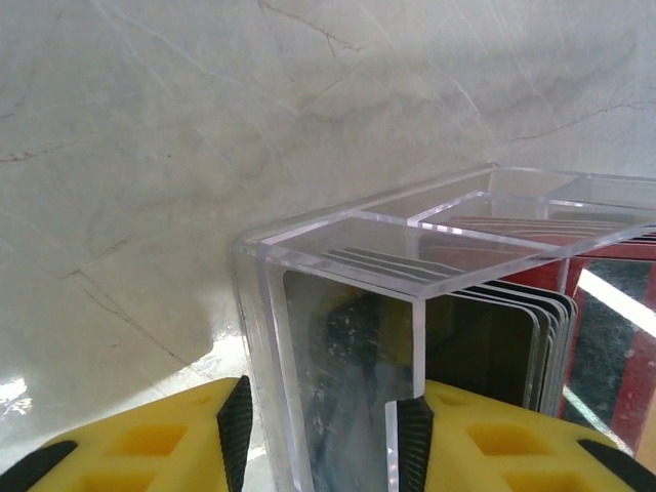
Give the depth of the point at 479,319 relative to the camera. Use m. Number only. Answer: 0.080
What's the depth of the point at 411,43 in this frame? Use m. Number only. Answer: 0.106
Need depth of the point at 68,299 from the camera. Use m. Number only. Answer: 0.082
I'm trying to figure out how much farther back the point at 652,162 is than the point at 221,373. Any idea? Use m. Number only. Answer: 0.094
